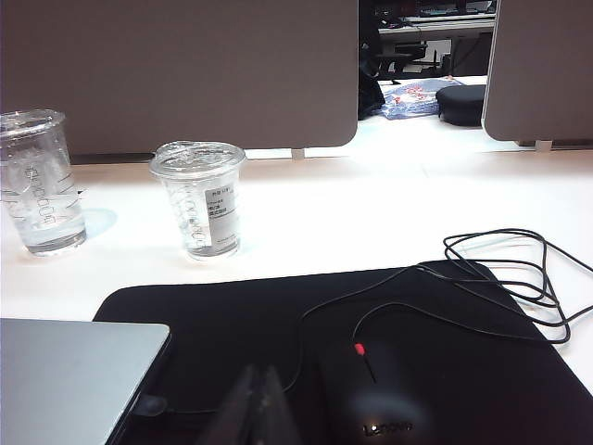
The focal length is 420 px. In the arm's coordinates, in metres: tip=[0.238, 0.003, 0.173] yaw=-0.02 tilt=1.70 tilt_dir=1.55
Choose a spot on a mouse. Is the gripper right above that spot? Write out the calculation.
Mouse: pixel (375, 407)
Where the gripper would land: below the picture
Gap right in the picture ≈ 0.042 m
Gap up in the picture ≈ 0.104 m
Picture right, in the arm's axes = (cos(yaw), sin(yaw)) = (cos(-0.02), sin(-0.02)) = (1.000, -0.020)
Picture up, in the arm's axes = (-sin(yaw), cos(yaw)) = (0.020, 1.000)
Move = gap right × picture right + gap up × picture up = 0.042 × (1.000, -0.020) + 0.104 × (0.020, 1.000) = (0.044, 0.103) m
Goal = tip + move = (0.238, 0.003) + (0.044, 0.103) = (0.282, 0.106) m
Length of the move = √(0.044² + 0.103²) = 0.112 m
Lined up (within 0.02 m)? 0.112 ≥ 0.02, so no
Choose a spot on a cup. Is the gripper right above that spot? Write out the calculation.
Cup: pixel (40, 195)
Where the gripper would land: below the picture
Gap right in the picture ≈ -0.277 m
Gap up in the picture ≈ 0.338 m
Picture right, in the arm's axes = (cos(yaw), sin(yaw)) = (cos(-0.02), sin(-0.02)) = (1.000, -0.020)
Picture up, in the arm's axes = (-sin(yaw), cos(yaw)) = (0.020, 1.000)
Move = gap right × picture right + gap up × picture up = -0.277 × (1.000, -0.020) + 0.338 × (0.020, 1.000) = (-0.270, 0.344) m
Goal = tip + move = (0.238, 0.003) + (-0.270, 0.344) = (-0.032, 0.347) m
Length of the move = √((-0.270)² + 0.344²) = 0.437 m
Lined up (within 0.02 m)? 0.437 ≥ 0.02, so no
